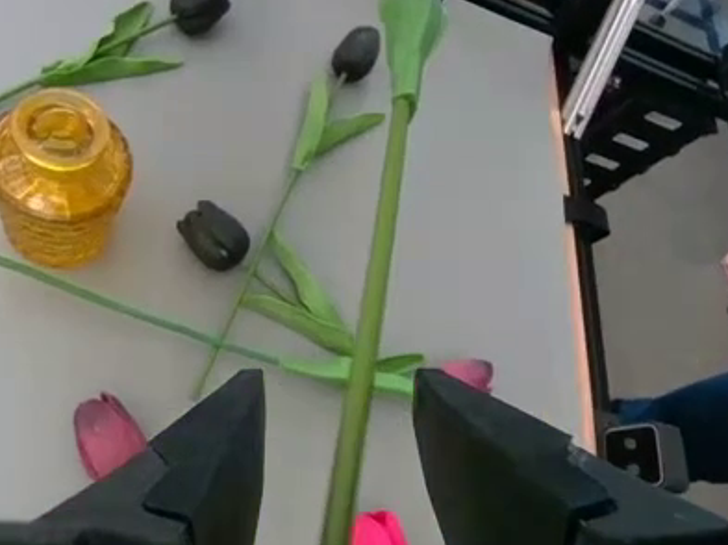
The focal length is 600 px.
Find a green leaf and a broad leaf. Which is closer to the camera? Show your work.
Green leaf: pixel (412, 0), depth ≈ 16.6 cm
Broad leaf: pixel (321, 95), depth ≈ 45.7 cm
Compare the depths: 16.6 < 45.7
Answer: green leaf
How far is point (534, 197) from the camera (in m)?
0.52
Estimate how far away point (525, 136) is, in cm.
54.4
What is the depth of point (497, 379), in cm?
43.8
